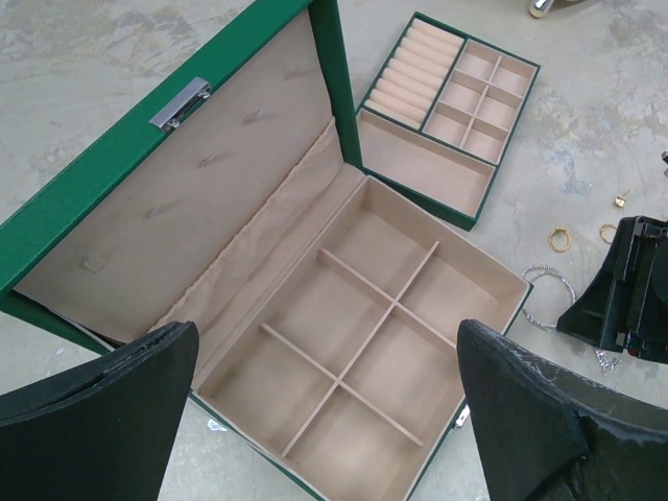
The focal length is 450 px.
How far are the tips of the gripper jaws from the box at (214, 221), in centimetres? 16.3 cm
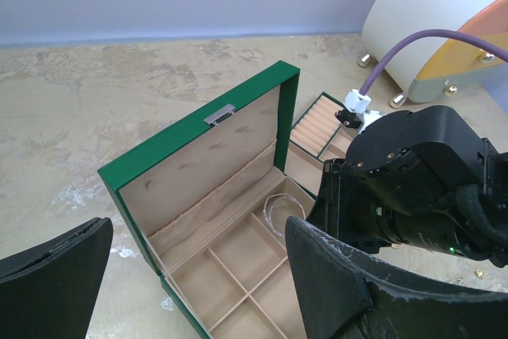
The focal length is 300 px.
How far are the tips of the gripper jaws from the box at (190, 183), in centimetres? 17.6 cm
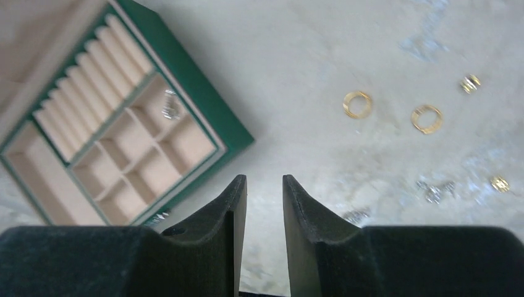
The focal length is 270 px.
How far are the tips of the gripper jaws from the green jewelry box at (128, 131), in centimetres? 17.4 cm
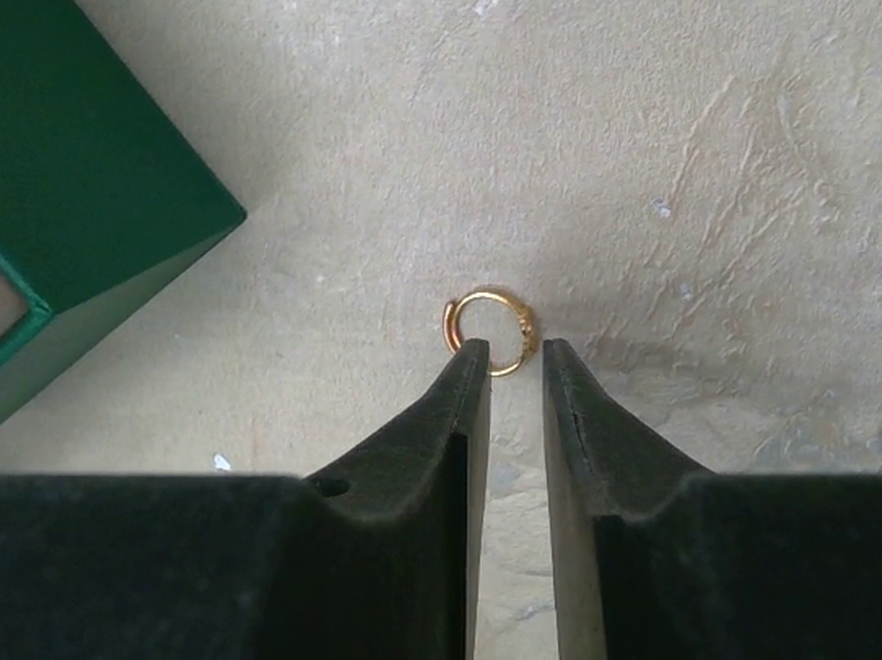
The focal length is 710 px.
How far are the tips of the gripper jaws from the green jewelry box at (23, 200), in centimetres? 9.5 cm
